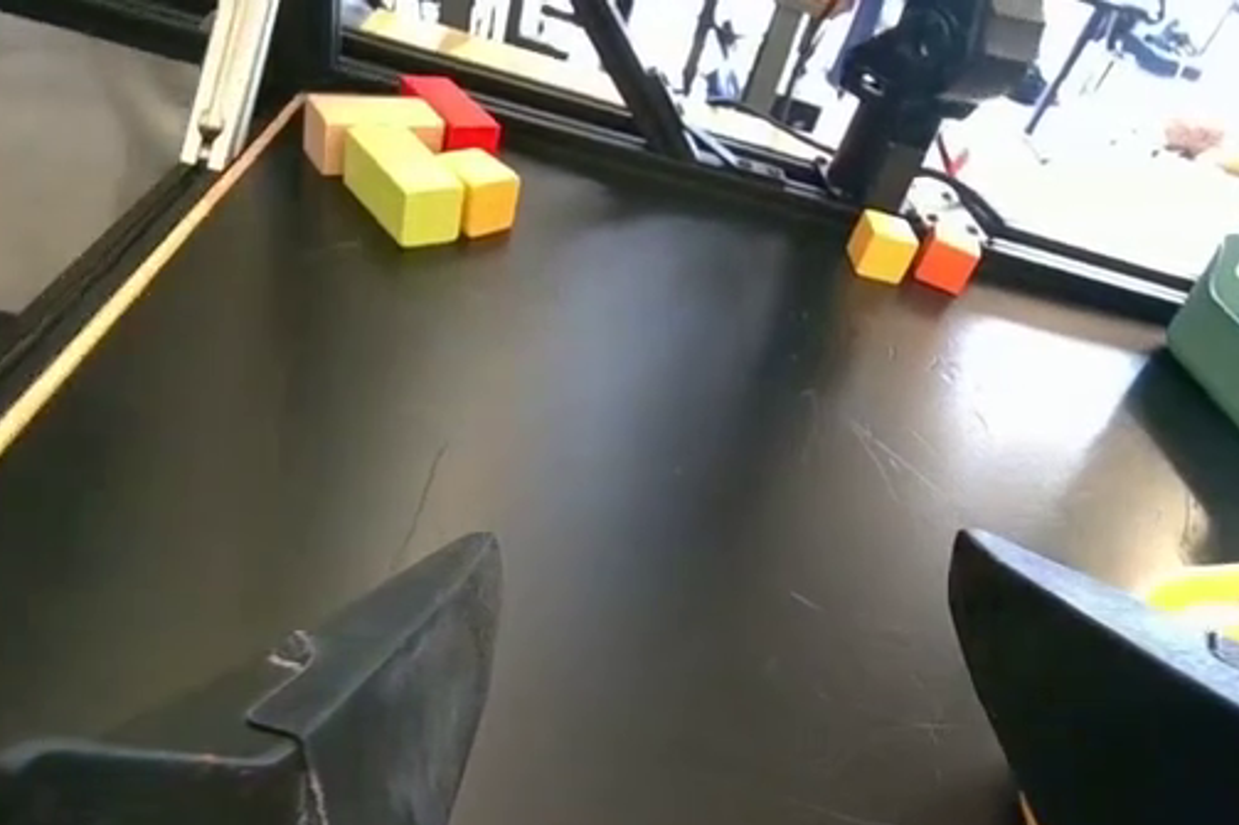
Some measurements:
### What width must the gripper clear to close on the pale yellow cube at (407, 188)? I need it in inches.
1.6 inches

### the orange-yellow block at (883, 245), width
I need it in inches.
1.5 inches

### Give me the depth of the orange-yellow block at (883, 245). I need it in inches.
19.4 inches

